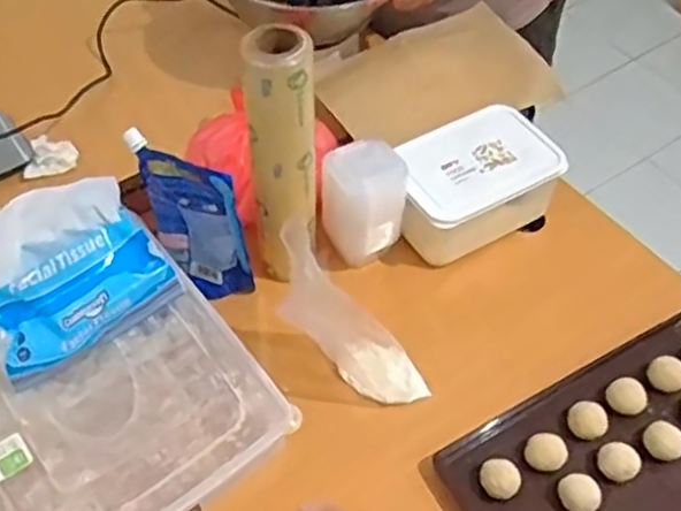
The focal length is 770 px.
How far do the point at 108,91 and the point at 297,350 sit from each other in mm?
520

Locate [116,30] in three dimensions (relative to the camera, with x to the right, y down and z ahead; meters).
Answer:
(-0.350, -0.352, 1.194)

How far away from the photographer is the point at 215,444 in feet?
2.275

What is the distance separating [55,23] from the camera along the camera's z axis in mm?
1198

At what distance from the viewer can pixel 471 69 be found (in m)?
1.065

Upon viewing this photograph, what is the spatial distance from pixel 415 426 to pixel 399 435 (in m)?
0.031

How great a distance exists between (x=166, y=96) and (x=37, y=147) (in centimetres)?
19.6

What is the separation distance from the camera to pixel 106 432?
0.705 m

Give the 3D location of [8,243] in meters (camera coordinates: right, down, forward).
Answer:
(-0.309, -0.011, 0.705)

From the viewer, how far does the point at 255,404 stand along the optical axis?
2.366 feet

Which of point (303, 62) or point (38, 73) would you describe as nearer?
point (303, 62)

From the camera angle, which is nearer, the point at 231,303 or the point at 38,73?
the point at 231,303

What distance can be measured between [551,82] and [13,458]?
80.5cm

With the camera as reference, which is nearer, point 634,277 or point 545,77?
point 634,277

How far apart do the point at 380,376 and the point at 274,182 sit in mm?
222

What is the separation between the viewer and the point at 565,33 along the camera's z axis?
2660 mm

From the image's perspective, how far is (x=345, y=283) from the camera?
899 millimetres

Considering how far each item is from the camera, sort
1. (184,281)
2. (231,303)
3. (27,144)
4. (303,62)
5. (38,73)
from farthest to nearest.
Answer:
(38,73) > (27,144) > (231,303) > (184,281) > (303,62)

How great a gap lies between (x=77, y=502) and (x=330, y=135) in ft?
1.663

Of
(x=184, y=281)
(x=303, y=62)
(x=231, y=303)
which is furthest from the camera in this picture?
(x=231, y=303)

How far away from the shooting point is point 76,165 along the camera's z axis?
39.05 inches

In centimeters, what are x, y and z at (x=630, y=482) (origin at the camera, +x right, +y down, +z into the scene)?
(27.2, 21.3, 73.8)

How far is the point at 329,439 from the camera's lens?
2.587 ft
